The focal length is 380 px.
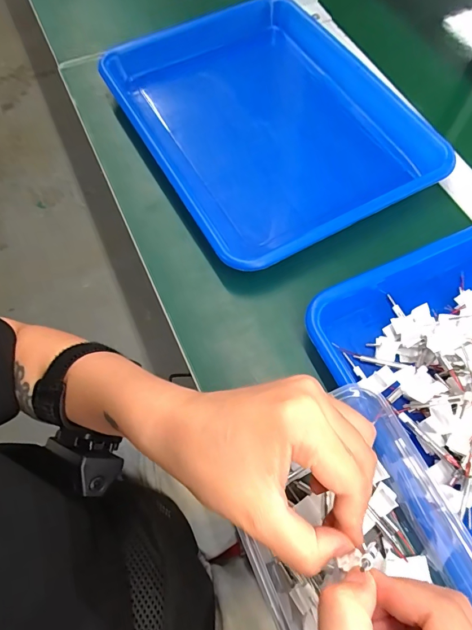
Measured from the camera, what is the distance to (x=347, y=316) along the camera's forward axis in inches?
12.42

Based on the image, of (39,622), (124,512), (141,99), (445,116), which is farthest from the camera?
(445,116)

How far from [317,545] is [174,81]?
50.0 cm

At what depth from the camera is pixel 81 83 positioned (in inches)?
19.16

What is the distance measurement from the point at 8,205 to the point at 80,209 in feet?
0.818

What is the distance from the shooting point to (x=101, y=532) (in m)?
0.277

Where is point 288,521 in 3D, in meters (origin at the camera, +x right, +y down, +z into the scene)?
(0.024, 0.093, 0.163)

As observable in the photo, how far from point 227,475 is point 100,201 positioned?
1319 millimetres

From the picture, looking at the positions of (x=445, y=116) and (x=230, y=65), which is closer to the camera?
(x=230, y=65)

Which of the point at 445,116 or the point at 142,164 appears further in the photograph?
the point at 445,116

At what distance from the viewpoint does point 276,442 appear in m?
0.164

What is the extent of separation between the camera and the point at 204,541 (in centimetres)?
41.7

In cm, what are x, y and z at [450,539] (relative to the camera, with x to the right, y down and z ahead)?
(14.5, 15.1, 23.4)

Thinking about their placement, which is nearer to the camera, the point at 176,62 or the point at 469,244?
the point at 469,244

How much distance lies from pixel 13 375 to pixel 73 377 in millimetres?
58

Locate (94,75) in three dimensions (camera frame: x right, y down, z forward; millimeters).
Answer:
(-162, -275, 484)

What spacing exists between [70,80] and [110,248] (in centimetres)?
82.6

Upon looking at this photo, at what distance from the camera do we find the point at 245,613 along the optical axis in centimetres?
35.7

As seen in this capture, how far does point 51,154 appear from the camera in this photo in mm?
1457

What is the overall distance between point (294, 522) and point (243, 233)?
27.0cm

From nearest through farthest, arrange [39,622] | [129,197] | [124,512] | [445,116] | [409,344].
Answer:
1. [39,622]
2. [409,344]
3. [124,512]
4. [129,197]
5. [445,116]

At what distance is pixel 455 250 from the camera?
1.056ft

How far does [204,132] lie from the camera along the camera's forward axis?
1.426 feet
